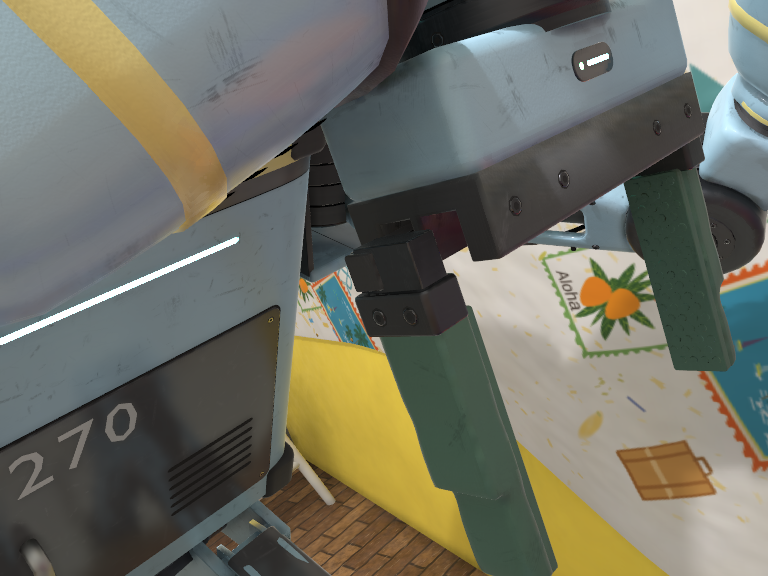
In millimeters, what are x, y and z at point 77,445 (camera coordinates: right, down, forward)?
(-213, 110, 506)

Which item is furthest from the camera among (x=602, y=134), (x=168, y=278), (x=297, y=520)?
(x=297, y=520)

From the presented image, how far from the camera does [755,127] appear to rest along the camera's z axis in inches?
18.07

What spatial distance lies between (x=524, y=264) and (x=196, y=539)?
0.532 meters

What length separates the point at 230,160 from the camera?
0.419 ft

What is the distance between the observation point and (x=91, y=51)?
10.5 centimetres

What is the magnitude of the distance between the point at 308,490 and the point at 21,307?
87.00 inches

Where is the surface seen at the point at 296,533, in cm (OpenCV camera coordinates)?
(-24.2, 67.8, 200.6)

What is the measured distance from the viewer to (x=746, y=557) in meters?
0.884

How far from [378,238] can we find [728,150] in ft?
1.240

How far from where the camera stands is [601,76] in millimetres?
190

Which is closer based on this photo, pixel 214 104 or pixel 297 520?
pixel 214 104

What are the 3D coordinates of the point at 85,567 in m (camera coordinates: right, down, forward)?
(-0.244, 0.229, 0.594)

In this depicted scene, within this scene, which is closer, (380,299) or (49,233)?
(49,233)

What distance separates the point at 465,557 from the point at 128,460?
1.211m

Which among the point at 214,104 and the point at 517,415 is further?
the point at 517,415

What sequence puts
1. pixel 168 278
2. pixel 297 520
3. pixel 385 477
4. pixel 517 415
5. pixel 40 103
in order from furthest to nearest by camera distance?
pixel 297 520 → pixel 385 477 → pixel 517 415 → pixel 168 278 → pixel 40 103

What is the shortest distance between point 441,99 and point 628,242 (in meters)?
0.452

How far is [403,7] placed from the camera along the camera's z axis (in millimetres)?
132

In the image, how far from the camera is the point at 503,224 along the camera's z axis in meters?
0.162

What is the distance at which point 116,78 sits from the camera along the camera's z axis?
0.107m

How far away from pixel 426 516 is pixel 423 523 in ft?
0.153

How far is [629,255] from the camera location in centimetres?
82.8
